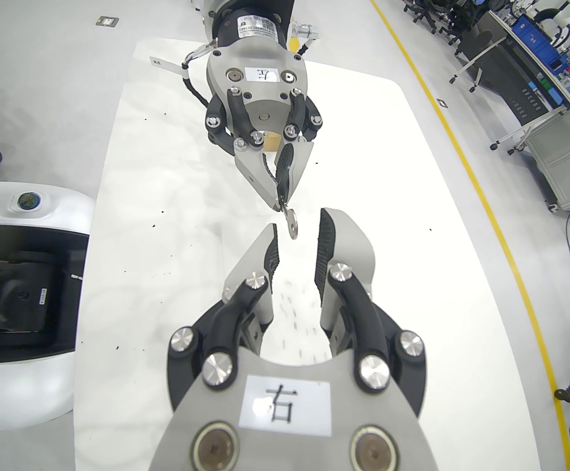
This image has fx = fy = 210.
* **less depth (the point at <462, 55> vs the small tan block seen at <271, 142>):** small tan block seen at <271, 142>
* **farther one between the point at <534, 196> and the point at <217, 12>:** point at <534, 196>
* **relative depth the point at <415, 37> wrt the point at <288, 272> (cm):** 261.3
